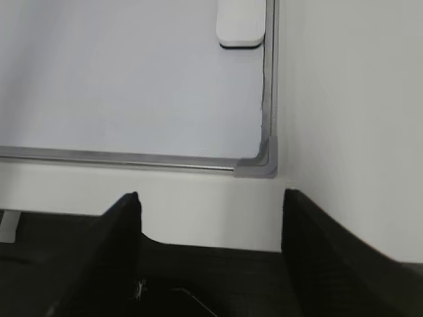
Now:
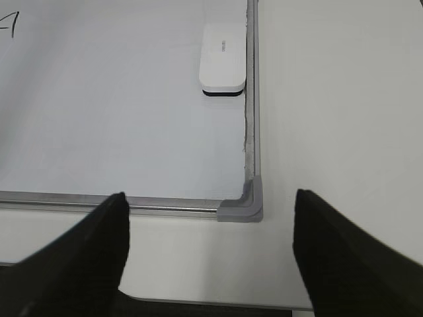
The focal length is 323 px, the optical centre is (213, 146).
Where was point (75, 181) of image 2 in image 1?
[100, 137]
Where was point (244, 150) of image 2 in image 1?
[261, 108]
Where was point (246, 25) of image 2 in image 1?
out of view
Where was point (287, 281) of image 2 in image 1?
hidden
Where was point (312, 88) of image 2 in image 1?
[334, 40]
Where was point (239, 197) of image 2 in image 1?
[255, 156]
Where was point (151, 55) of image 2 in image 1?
[166, 1]
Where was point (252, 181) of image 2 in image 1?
[268, 140]
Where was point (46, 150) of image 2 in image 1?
[70, 106]
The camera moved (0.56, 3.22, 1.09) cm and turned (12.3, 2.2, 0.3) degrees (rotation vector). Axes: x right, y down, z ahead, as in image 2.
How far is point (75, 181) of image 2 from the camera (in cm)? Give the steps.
Same point in image 1: (100, 137)
Lens distortion: small
With the camera's turn undone = (100, 137) rotated by (-12.3, -2.2, -0.3) degrees = (84, 208)
Parallax in y = 208 - 181 = 27 px
Pixels from centre = 208 - 146 = 62 px
Depth = (focal length * move down - pixels from centre * move ahead) / parallax = (323 * 3.22 - 62 * 1.09) / 27 = (1040.06 - 67.58) / 27 = 972.48 / 27 = 36.0 cm
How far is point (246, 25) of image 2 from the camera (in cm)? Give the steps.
Same point in image 1: out of view, so can't triangulate
Depth: about 50.7 cm
